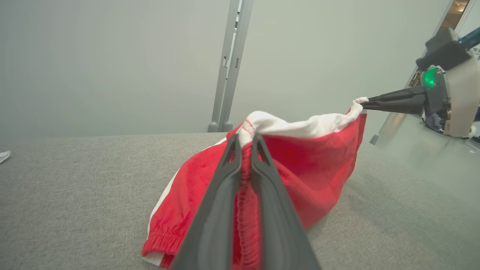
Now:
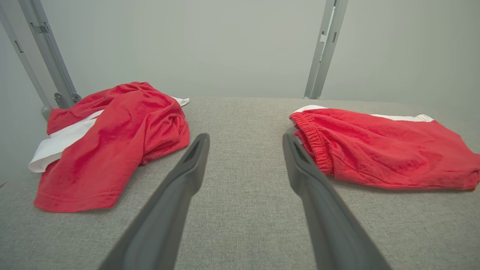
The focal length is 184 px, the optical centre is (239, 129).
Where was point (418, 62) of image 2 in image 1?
[308, 88]
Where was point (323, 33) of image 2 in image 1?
[225, 57]
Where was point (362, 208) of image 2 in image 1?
out of view
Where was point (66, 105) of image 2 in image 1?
out of view
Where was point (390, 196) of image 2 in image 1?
out of view
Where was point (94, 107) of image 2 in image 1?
out of view
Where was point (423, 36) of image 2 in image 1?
[310, 67]
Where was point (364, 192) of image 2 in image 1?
out of view
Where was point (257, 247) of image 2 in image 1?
out of view
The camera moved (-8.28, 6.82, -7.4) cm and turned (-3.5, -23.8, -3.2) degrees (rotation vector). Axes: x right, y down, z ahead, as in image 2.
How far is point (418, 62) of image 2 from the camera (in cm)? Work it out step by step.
Match in image 1: (308, 88)
Lens distortion: too large to triangulate
Depth by eye ≈ 73.8 cm
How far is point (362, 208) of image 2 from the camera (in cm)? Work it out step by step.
Match in image 1: out of view, so can't triangulate
Depth by eye ≈ 20.6 cm
